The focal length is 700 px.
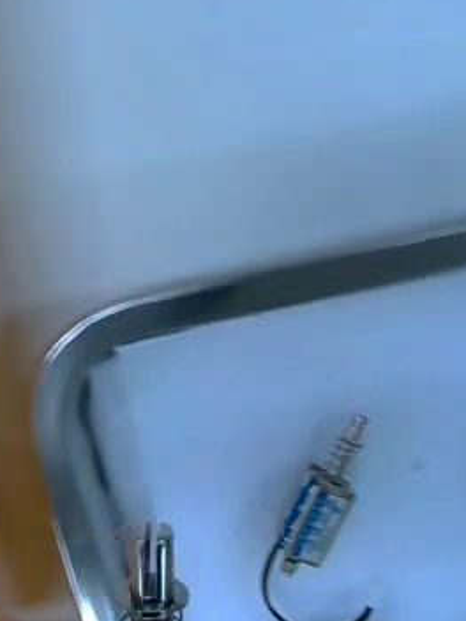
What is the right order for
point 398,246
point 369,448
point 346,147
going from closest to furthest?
point 398,246 < point 346,147 < point 369,448

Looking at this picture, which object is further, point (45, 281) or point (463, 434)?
point (463, 434)

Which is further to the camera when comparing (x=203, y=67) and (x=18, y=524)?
(x=18, y=524)

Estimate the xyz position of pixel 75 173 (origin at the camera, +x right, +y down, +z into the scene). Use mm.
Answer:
(-48, -42, 211)

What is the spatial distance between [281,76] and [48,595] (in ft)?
0.641

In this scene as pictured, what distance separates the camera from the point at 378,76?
0.219m

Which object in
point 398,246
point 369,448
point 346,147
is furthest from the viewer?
point 369,448

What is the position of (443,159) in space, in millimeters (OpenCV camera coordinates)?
(65, -47, 228)

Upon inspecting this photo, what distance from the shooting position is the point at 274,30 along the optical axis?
211 mm

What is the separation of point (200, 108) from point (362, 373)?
0.101 m

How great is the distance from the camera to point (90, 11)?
0.202 m

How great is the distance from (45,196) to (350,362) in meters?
0.113

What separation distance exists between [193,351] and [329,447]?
0.195 feet

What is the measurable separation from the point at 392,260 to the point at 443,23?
7.6 cm

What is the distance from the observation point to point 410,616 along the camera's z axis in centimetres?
26.5

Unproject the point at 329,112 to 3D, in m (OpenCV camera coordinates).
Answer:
(0.029, -0.060, 0.219)

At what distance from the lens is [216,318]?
196mm

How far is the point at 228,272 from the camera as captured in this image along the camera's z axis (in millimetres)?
226

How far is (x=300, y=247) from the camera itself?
227mm

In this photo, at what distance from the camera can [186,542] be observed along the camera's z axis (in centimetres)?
24.3

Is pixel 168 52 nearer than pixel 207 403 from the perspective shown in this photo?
Yes

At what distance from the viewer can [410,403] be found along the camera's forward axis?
24.4cm

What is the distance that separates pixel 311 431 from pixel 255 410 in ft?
0.071
